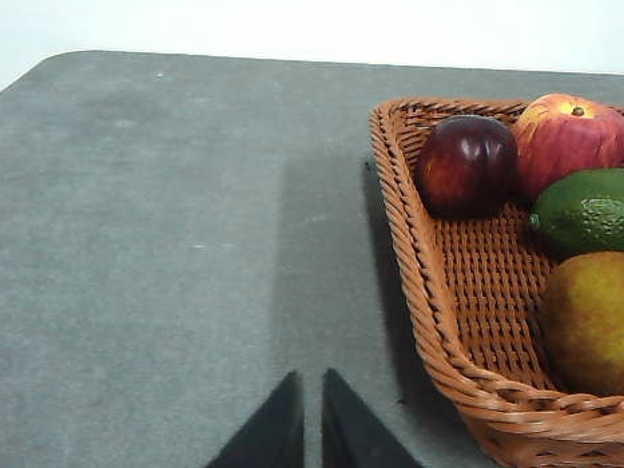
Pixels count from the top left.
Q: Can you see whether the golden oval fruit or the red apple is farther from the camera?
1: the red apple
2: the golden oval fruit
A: 1
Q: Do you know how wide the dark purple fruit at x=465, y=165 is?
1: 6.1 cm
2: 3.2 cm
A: 1
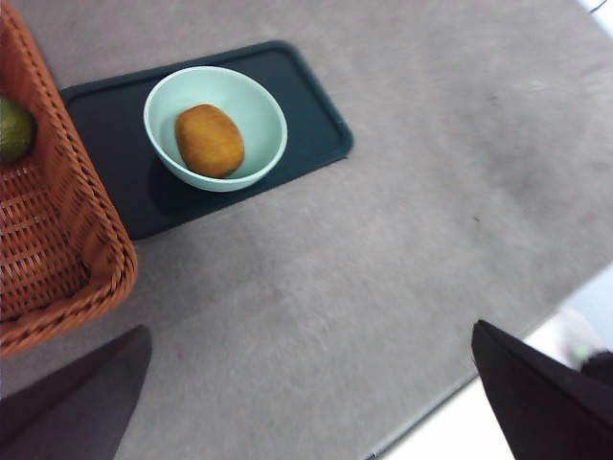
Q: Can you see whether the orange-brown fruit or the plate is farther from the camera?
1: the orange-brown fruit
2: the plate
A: 2
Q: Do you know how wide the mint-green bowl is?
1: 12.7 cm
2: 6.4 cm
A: 1
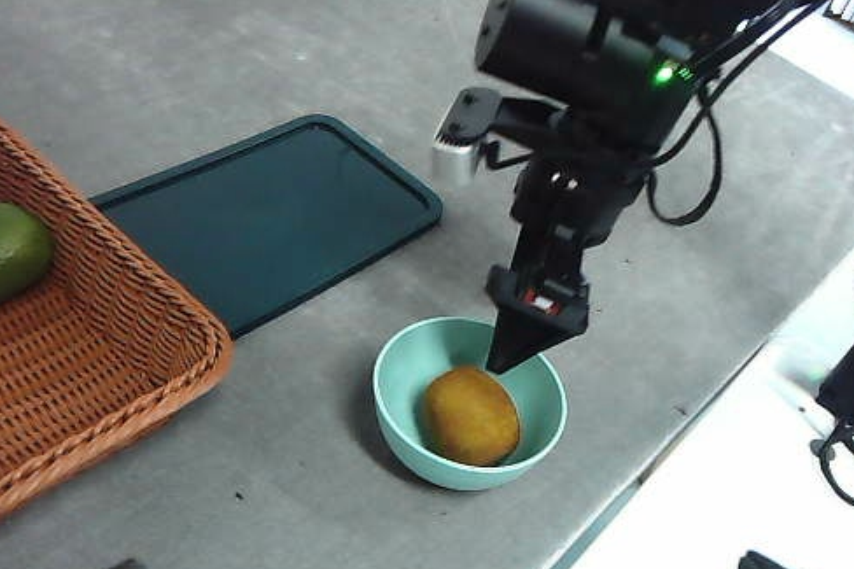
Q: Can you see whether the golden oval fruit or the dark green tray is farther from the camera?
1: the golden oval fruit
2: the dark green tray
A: 2
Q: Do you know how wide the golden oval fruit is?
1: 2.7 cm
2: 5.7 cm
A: 2
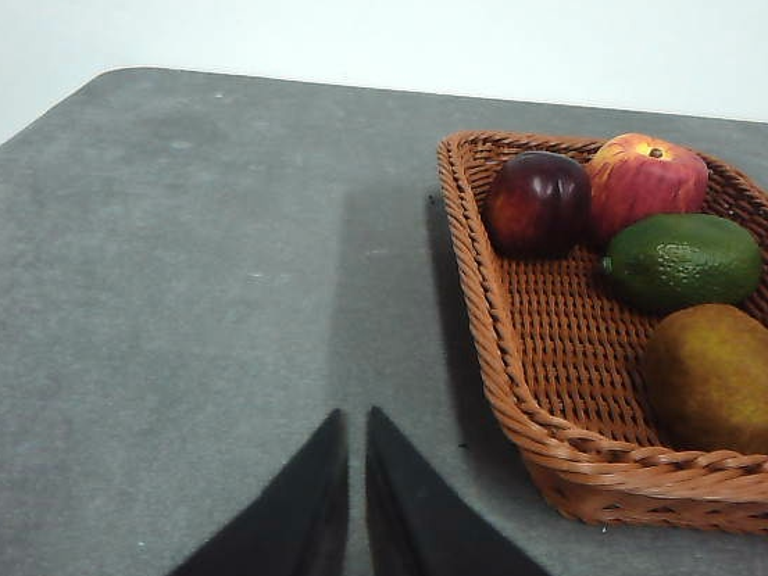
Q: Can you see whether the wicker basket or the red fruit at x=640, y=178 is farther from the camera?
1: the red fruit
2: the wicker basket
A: 1
